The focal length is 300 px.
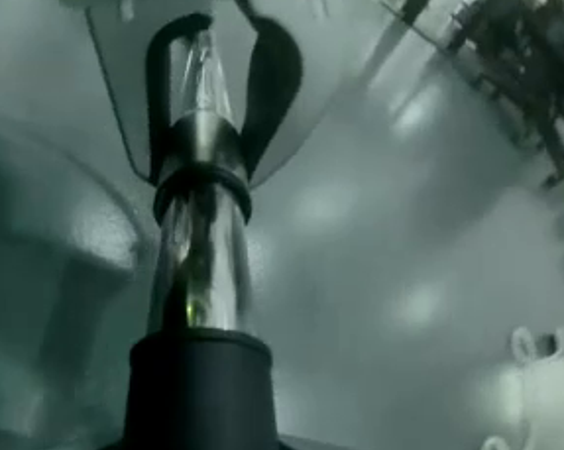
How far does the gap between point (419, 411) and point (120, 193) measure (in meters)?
0.396

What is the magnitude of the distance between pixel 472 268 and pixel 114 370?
550mm

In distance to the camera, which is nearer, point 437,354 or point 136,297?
point 136,297

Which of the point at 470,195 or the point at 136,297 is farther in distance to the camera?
the point at 470,195

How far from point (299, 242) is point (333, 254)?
43 mm

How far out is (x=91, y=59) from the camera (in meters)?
0.338

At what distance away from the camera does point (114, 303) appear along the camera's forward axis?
201 millimetres

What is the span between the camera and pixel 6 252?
17.6 cm

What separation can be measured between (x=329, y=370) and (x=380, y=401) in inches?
2.87

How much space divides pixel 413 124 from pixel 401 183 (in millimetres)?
255

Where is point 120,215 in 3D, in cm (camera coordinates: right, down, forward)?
(-14.4, -1.3, 24.3)

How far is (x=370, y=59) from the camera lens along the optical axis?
0.801 m

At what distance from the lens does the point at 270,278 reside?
0.282m

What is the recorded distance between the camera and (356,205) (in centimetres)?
40.4

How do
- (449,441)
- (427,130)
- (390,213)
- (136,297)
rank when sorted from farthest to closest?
(427,130) > (390,213) > (449,441) > (136,297)

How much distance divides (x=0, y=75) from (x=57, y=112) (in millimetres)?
124

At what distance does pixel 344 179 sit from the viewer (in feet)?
1.381

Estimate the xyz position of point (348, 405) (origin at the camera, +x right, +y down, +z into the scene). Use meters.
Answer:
(0.071, 0.167, 0.253)

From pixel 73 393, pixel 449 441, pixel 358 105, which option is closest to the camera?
pixel 73 393

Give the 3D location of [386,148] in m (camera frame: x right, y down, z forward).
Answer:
(0.184, -0.136, 0.534)

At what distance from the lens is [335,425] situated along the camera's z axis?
0.776ft

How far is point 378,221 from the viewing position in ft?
1.346

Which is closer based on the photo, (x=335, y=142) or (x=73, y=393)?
(x=73, y=393)
